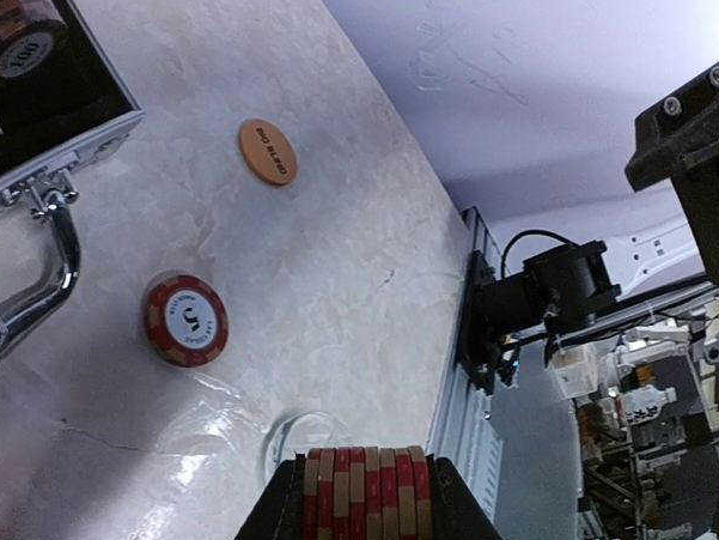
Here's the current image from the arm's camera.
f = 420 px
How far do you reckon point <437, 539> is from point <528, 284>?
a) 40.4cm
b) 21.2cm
a
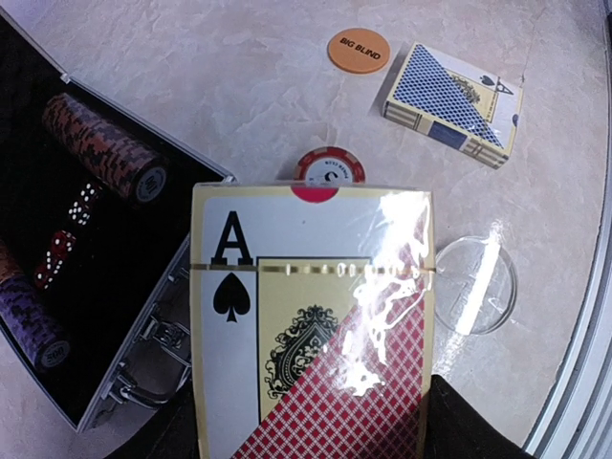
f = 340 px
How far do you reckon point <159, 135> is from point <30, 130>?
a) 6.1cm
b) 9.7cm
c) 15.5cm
c
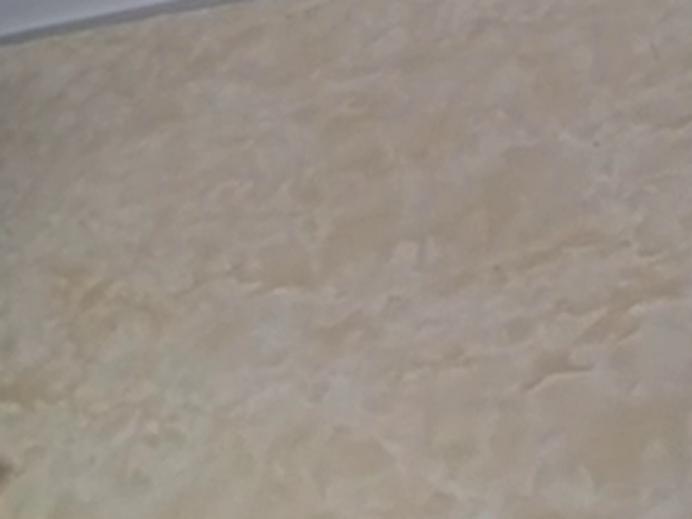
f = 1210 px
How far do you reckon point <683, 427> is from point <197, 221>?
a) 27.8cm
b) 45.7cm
a
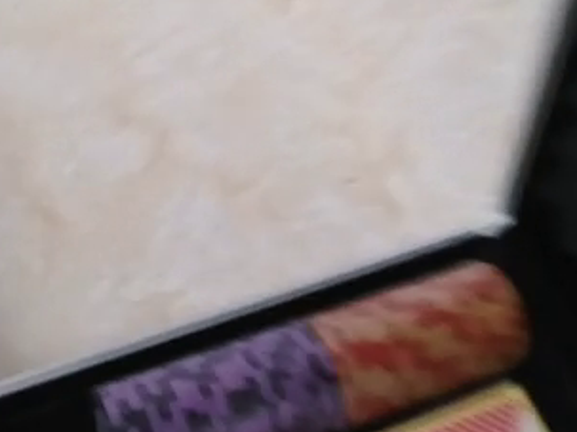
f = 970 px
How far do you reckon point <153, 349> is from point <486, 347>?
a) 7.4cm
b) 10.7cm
b
